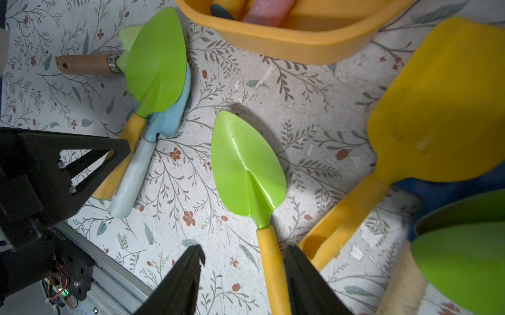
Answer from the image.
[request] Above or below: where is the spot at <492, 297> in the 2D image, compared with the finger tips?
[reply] In the 2D image, the spot at <492, 297> is below the finger tips.
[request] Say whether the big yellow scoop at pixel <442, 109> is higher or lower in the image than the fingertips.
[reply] The big yellow scoop at pixel <442, 109> is higher in the image.
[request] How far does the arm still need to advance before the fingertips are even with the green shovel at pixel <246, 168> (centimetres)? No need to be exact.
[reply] 9 centimetres forward.
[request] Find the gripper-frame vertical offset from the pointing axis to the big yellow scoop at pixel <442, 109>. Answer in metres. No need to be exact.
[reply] The TCP, moving up or down in gripper coordinates to center on the big yellow scoop at pixel <442, 109>, needs to go 0.06 metres up.
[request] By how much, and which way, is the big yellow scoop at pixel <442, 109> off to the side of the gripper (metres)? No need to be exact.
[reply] 0.13 metres to the right to line up with the big yellow scoop at pixel <442, 109>.
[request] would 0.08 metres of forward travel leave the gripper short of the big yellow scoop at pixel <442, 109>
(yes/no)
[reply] No
